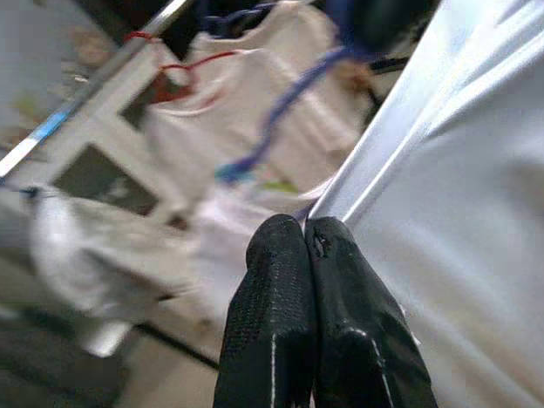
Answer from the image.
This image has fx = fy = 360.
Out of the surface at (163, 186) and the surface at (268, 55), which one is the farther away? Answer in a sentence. Seen from the camera, of the surface at (163, 186) and the surface at (268, 55) the further one is the surface at (163, 186).
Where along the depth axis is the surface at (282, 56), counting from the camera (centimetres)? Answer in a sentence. Relative to the camera, the surface at (282, 56) sits at a depth of 69.5 cm.
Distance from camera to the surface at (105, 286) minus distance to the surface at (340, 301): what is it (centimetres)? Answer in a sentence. With the surface at (340, 301) set to zero depth, the surface at (105, 286) sits at 44.5 cm.
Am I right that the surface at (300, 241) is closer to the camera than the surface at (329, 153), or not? yes
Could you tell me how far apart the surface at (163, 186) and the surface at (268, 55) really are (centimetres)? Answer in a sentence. Measured in 3D, the distance from the surface at (163, 186) to the surface at (268, 55) is 35.0 cm.
